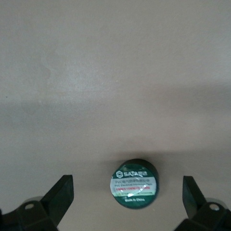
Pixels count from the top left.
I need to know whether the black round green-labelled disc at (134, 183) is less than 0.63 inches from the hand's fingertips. No
